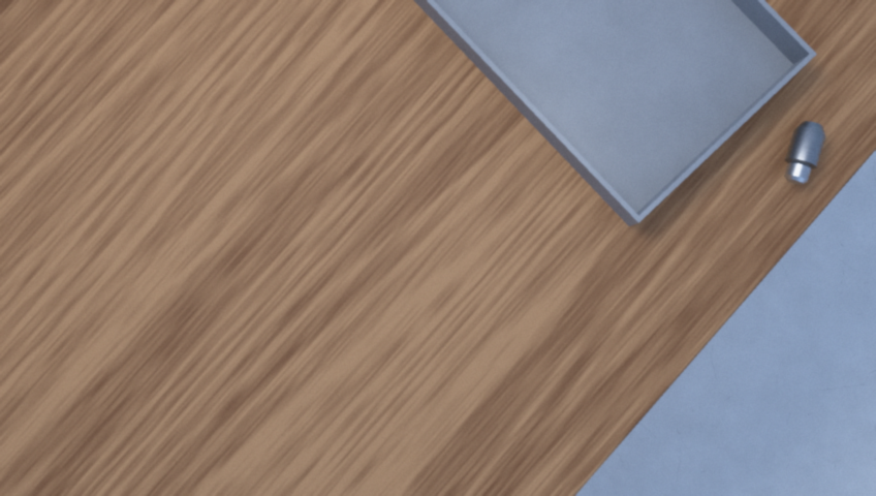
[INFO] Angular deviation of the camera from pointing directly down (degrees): 3
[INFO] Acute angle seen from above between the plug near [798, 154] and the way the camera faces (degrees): 19
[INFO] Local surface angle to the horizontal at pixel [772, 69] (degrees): 0
